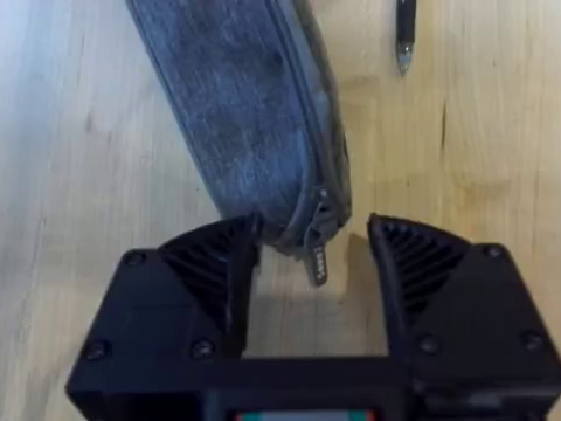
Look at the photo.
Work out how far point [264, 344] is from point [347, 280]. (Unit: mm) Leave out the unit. 60
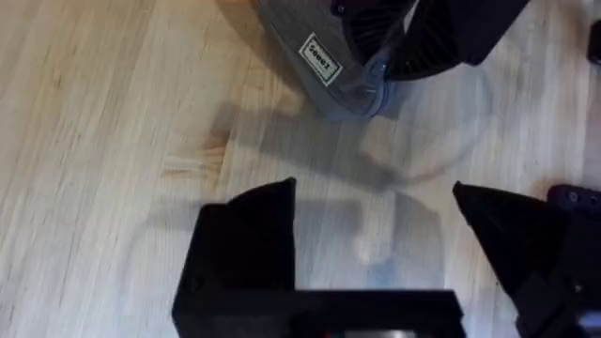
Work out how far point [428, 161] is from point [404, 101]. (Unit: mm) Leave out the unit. 58
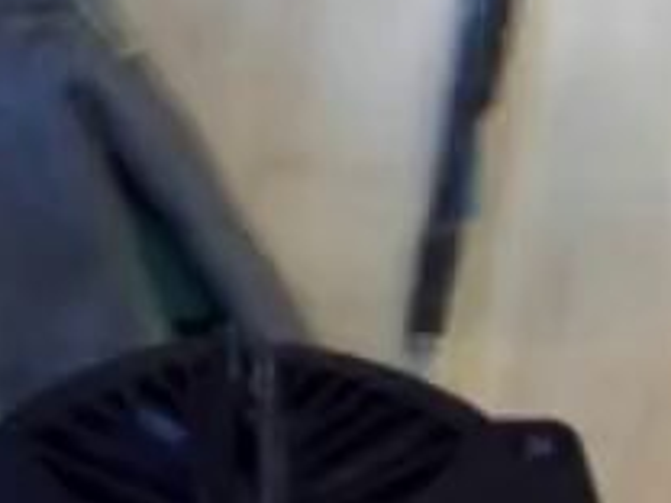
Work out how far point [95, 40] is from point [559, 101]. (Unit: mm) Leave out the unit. 172
